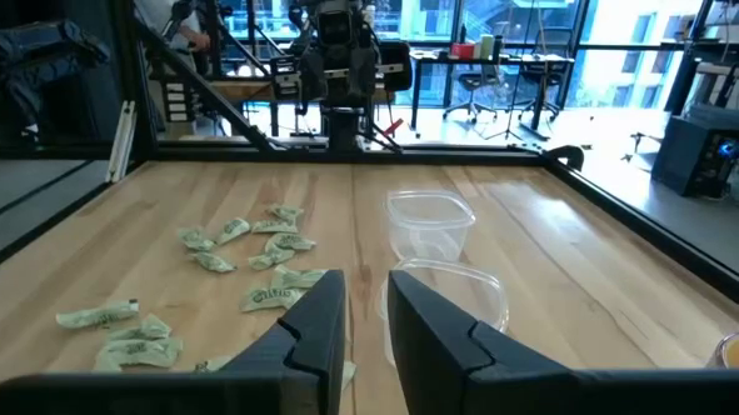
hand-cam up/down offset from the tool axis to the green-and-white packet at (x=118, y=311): 13 cm down.
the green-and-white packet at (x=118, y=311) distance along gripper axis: 20 cm.
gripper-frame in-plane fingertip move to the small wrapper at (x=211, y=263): 14 cm to the left / 13 cm down.
